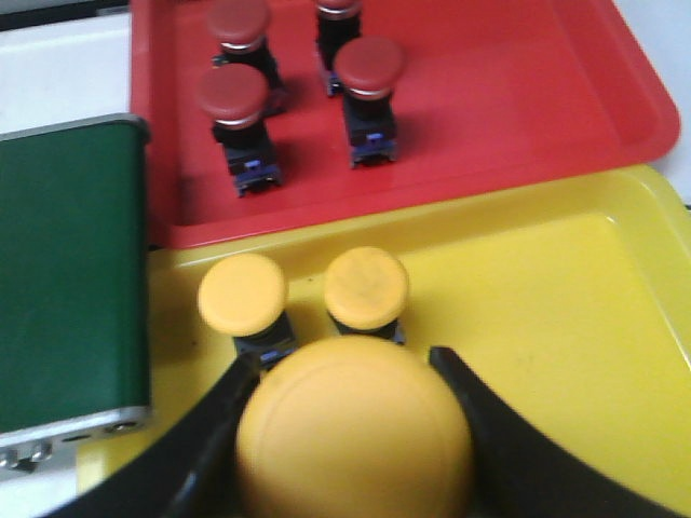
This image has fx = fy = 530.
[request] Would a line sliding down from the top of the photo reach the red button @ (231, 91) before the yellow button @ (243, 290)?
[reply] yes
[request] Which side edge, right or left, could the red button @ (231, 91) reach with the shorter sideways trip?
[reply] left
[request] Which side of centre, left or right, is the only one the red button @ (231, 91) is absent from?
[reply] right
